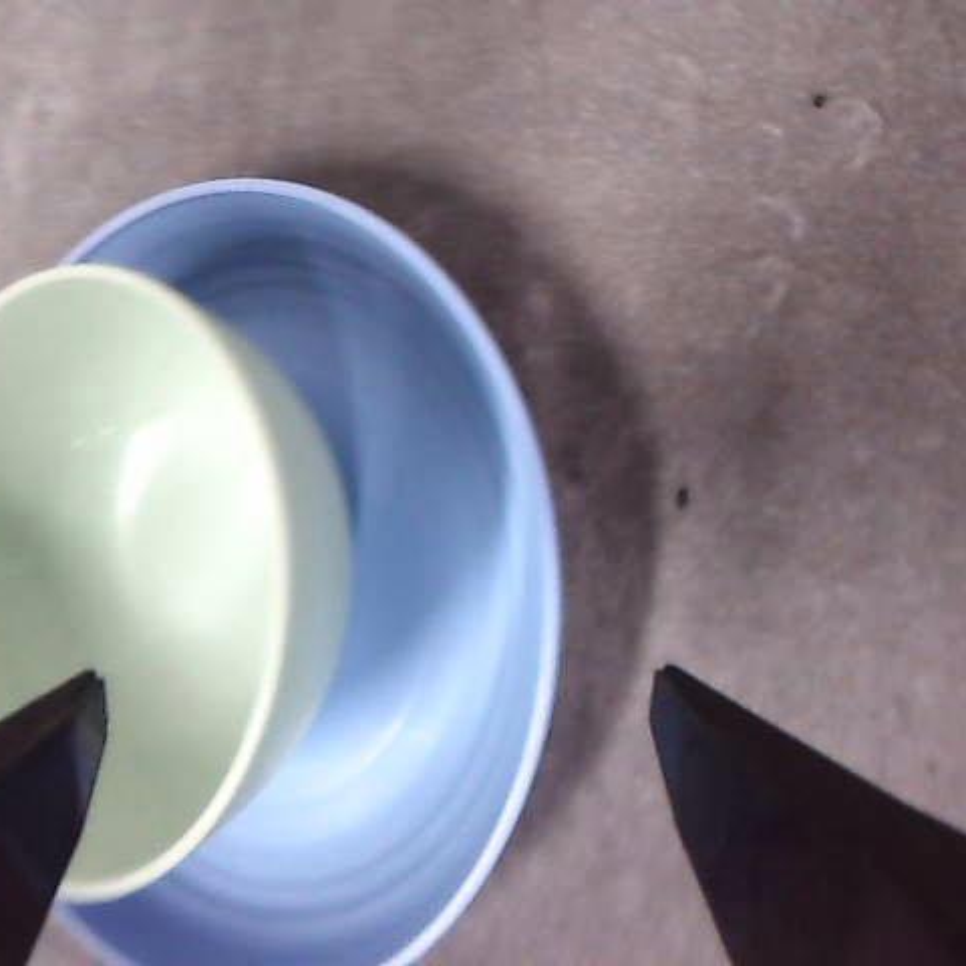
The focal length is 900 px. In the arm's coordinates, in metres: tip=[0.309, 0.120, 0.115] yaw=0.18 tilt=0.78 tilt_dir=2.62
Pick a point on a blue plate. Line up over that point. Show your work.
Blue plate: pixel (385, 820)
Going straight down, the gripper lands at: (622, 655)
Gap right in the picture ~ -0.056 m
Gap up in the picture ~ -0.042 m
Picture right, in the arm's axes = (cos(yaw), sin(yaw)) = (cos(0.18), sin(0.18)) = (0.984, 0.179)
Picture up, in the arm's axes = (-sin(yaw), cos(yaw)) = (-0.179, 0.984)
Move = gap right * picture right + gap up * picture up = -0.056 * (0.984, 0.179) + (-0.042) * (-0.179, 0.984) = (-0.048, -0.051) m
New position = tip + move = (0.309, 0.120) + (-0.048, -0.051) = (0.261, 0.069) m
Length of the move = sqrt((-0.048)**2 + (-0.051)**2) = 0.070 m
Lined up to begin with (within 0.02 m)? 0.070 >= 0.02, so no
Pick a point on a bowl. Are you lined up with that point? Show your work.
Bowl: pixel (115, 502)
Going straight down, the gripper lands at: (622, 655)
Gap right in the picture ~ -0.145 m
Gap up in the picture ~ 0.037 m
Picture right, in the arm's axes = (cos(yaw), sin(yaw)) = (cos(0.18), sin(0.18)) = (0.984, 0.179)
Picture up, in the arm's axes = (-sin(yaw), cos(yaw)) = (-0.179, 0.984)
Move = gap right * picture right + gap up * picture up = -0.145 * (0.984, 0.179) + 0.037 * (-0.179, 0.984) = (-0.149, 0.010) m
New position = tip + move = (0.309, 0.120) + (-0.149, 0.010) = (0.160, 0.130) m
Length of the move = sqrt((-0.149)**2 + 0.010**2) = 0.149 m
Lined up (within 0.02 m)? 0.149 >= 0.02, so no
